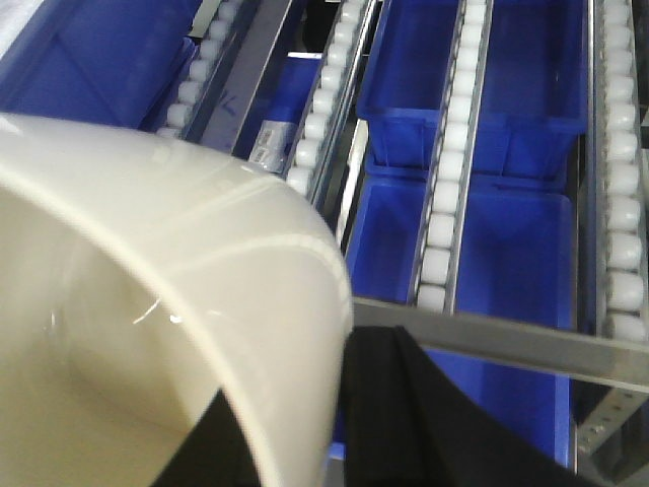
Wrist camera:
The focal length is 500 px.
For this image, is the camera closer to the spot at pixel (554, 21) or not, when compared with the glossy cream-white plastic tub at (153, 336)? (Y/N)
N
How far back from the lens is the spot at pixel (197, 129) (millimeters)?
Depth: 567 mm.
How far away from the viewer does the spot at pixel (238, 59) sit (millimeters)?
The spot at pixel (238, 59) sits about 579 mm away.
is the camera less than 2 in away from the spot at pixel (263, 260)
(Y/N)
N
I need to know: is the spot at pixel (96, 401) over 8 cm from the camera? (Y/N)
Y
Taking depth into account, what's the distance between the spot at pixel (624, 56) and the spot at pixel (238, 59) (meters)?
Approximately 0.404 m.
